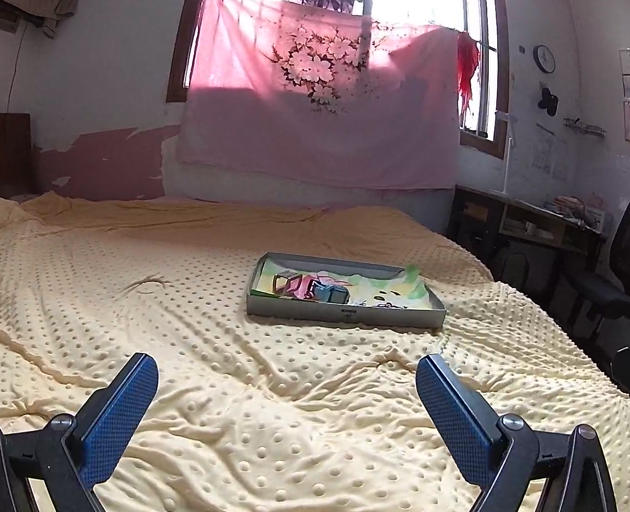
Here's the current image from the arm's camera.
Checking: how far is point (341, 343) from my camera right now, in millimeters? Approximately 432 mm.
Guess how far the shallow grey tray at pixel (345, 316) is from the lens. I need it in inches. Approximately 19.3 in.
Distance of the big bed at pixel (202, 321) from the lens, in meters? Approximately 0.438 m.
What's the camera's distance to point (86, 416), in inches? Approximately 2.4 in.
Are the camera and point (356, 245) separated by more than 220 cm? No.
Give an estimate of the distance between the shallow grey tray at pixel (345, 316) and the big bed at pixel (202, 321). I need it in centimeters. Approximately 22.5 cm.
